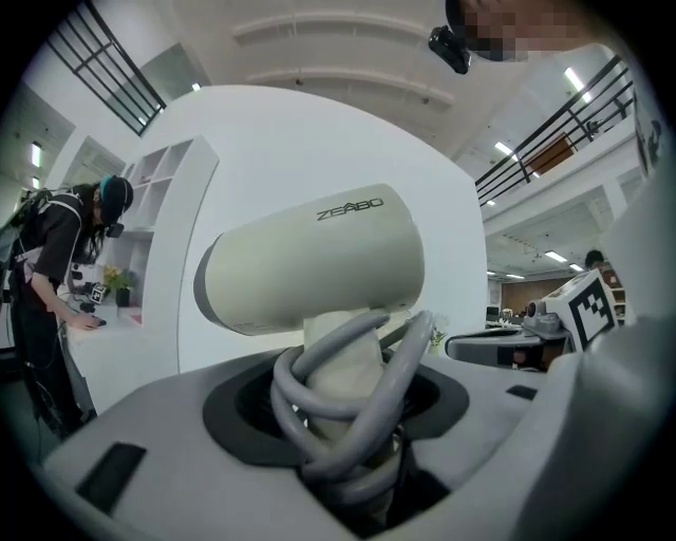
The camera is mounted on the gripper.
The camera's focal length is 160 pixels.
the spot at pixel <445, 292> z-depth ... 0.780 metres
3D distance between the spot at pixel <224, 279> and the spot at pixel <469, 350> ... 0.221 metres
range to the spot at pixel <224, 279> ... 0.092 metres
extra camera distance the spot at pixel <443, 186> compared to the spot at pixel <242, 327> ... 0.780 metres
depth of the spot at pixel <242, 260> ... 0.091 metres
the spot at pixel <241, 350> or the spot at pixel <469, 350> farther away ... the spot at pixel <241, 350>
